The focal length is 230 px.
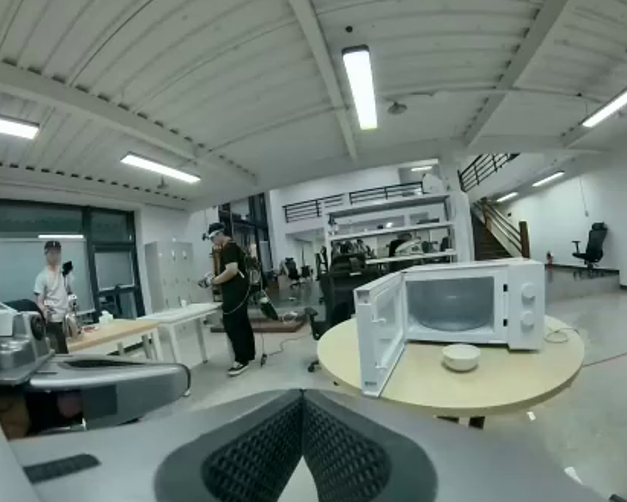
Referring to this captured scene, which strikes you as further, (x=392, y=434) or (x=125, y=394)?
(x=125, y=394)

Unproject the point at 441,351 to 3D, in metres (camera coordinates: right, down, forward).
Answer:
(0.412, 0.312, 0.640)

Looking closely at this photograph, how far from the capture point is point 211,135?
109.20 inches

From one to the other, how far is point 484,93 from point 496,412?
355.2 centimetres

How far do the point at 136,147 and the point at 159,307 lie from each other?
279.6 centimetres

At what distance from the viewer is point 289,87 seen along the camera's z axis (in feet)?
7.180

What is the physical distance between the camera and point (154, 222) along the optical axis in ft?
13.420

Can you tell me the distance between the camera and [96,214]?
320.3 cm

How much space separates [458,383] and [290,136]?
3.455 m

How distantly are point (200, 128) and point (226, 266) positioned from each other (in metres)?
1.824

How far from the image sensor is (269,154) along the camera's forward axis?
365.2 centimetres

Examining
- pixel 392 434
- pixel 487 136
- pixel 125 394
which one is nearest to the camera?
pixel 392 434

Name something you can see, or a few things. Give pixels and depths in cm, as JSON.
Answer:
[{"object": "person", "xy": [228, 295], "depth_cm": 225.3}, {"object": "bowl", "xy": [461, 359], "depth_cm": 49.2}]

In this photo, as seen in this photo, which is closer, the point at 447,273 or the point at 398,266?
the point at 447,273

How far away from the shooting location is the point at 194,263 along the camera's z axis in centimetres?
451.9

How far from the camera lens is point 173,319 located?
1.846 meters

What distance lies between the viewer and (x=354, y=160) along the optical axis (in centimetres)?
395.7

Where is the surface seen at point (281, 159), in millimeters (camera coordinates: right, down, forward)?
(-546, -1597, 3884)
